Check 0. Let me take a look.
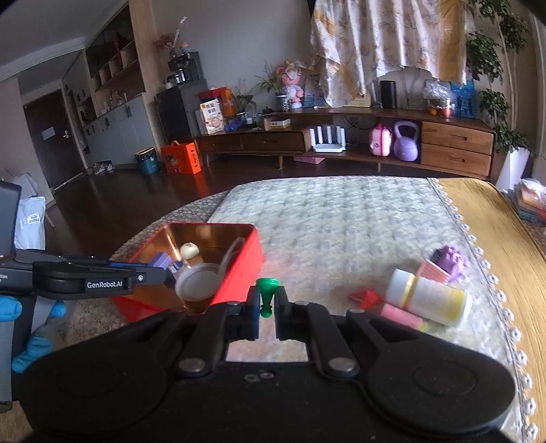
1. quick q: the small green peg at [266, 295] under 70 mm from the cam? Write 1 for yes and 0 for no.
0
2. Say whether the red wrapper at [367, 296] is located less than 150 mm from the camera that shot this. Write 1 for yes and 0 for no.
0
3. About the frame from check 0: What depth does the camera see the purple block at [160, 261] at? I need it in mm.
253 mm.
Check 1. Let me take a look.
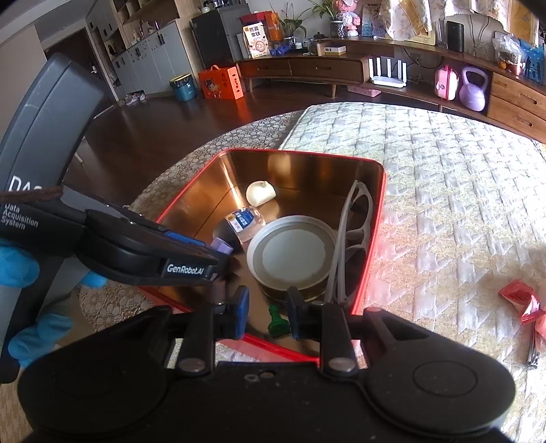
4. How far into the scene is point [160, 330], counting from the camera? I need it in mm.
73 mm.
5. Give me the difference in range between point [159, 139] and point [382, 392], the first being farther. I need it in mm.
1870 mm.
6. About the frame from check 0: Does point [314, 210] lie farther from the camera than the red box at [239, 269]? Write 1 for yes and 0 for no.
1
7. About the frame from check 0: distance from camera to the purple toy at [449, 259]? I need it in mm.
273 mm.
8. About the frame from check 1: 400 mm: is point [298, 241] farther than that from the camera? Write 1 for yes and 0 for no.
0
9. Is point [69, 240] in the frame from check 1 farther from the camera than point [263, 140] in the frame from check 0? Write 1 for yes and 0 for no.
0
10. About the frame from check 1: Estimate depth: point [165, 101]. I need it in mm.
2813 mm.
